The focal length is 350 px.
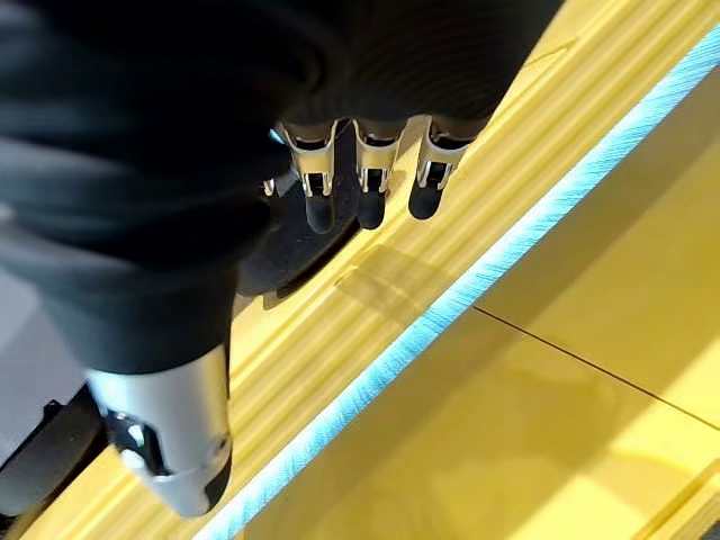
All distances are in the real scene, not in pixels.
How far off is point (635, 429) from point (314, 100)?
0.43m

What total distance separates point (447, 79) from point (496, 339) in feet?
1.74

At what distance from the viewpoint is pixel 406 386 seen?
0.62 metres

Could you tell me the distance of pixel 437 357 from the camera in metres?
0.61

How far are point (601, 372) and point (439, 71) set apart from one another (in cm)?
45.0

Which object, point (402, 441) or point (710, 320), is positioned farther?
point (402, 441)

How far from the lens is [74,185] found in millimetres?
46

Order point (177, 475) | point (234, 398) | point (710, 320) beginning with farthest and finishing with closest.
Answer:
point (710, 320)
point (234, 398)
point (177, 475)

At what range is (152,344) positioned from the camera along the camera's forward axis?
6.0cm

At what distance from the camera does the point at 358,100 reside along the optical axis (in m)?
0.07

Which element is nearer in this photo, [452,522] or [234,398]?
[234,398]

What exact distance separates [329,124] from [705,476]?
405mm

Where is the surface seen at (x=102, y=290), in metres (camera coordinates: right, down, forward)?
(-0.034, 0.000, 0.051)

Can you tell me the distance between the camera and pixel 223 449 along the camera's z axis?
0.08m

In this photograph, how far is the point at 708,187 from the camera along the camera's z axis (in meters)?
0.44

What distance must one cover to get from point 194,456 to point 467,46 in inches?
3.89

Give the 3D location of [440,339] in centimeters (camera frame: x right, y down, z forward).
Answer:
(17.3, 9.2, 63.1)

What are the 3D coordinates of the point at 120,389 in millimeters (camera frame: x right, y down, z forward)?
(-40, 18, 65)

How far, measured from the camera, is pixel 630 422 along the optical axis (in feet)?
1.15

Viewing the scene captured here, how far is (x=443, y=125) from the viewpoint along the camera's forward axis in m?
0.11

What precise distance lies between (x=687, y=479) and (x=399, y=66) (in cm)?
41.3

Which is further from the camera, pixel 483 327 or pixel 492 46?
pixel 483 327

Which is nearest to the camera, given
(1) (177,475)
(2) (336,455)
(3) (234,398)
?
(1) (177,475)
